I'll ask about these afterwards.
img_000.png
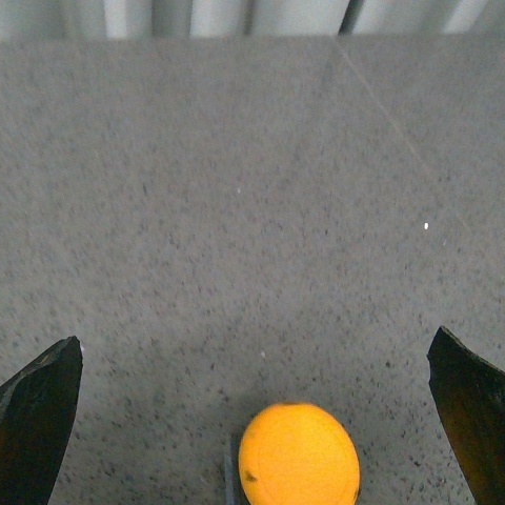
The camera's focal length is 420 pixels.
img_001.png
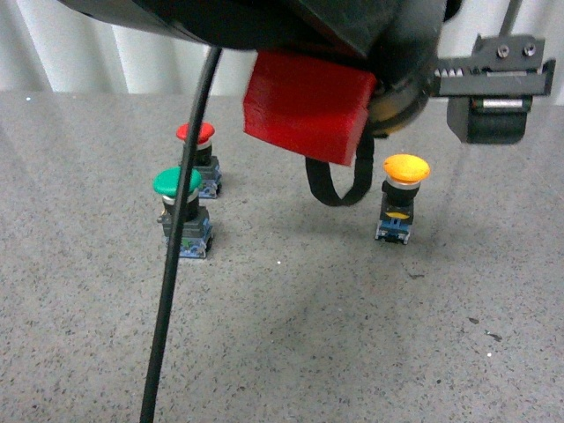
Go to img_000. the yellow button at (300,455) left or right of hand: right
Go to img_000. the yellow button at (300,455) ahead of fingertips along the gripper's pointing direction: 0.3 inches
